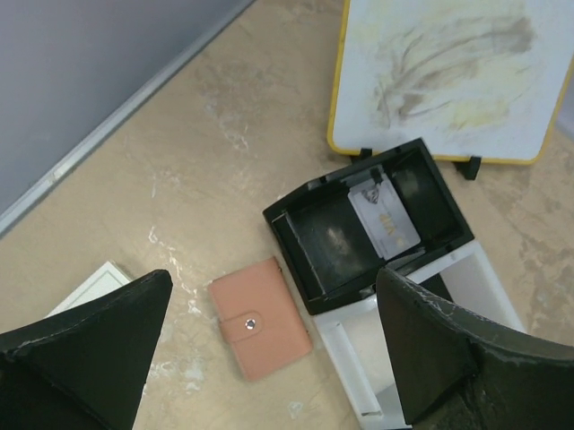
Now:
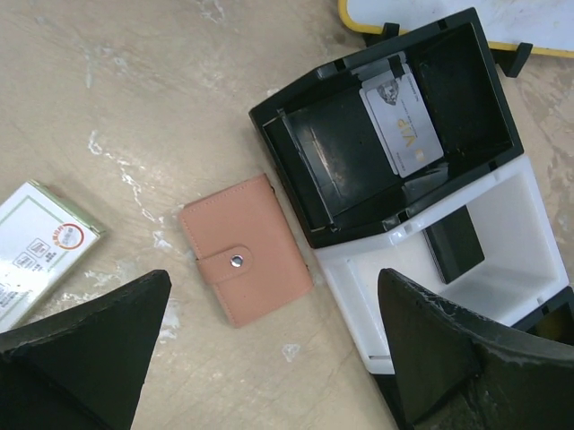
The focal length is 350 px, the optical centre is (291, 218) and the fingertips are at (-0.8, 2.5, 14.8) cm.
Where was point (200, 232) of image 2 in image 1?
[223, 300]
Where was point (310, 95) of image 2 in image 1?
[307, 199]
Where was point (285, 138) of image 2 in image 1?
[288, 230]
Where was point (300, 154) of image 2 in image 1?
[298, 242]
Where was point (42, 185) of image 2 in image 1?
[116, 264]
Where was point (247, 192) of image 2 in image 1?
[260, 270]
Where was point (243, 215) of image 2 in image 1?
[256, 288]
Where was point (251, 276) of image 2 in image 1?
[262, 337]
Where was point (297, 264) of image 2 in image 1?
[299, 329]
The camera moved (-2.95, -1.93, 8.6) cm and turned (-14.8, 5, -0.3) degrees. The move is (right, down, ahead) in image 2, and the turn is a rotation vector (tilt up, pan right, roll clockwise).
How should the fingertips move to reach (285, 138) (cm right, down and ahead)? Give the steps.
Same point in image 1: (288, 230)
Lens distortion: small
Corrected for the turn = (288, 230) rotated by (14.8, -5, 0.3) degrees = (257, 138)
Parallax in x = 257 - 285 = -28 px
Pixels from centre = 257 - 291 = -34 px
Depth = (focal length · move right - pixels from centre · move ahead) / parallax = (350 · (-2.95) - (-34) · 8.6) / (-28) = (-1032.5 - (-292.4)) / (-28) = -740.1 / (-28) = 26.4 cm
Right of the camera = (x - centre x) · depth / focal length = (285 - 291) · 26.4 / 350 = -0.5 cm
Down from the camera = (y - centre y) · depth / focal length = (138 - 218) · 26.4 / 350 = -6.0 cm
Offset = (right, down, depth) - fingertips = (-0.5, -6.0, 26.4) - (-0.8, 2.5, 14.8) = (0.3, -8.5, 11.6) cm
Between the fingers? no
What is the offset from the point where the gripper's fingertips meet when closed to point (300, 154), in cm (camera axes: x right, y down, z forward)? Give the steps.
Same point in image 1: (298, 242)
Lens distortion: small
Corrected for the turn = (298, 242) rotated by (14.8, -5, 0.3) degrees = (267, 151)
Parallax in x = 267 - 300 = -33 px
Pixels from centre = 267 - 291 = -24 px
Depth = (focal length · move right - pixels from centre · move ahead) / parallax = (350 · (-2.95) - (-24) · 8.6) / (-33) = (-1032.5 - (-206.4)) / (-33) = -826.1 / (-33) = 25.0 cm
Right of the camera = (x - centre x) · depth / focal length = (300 - 291) · 25.0 / 350 = 0.6 cm
Down from the camera = (y - centre y) · depth / focal length = (154 - 218) · 25.0 / 350 = -4.6 cm
Offset = (right, down, depth) - fingertips = (0.6, -4.6, 25.0) - (-0.8, 2.5, 14.8) = (1.4, -7.1, 10.2) cm
Between the fingers? no
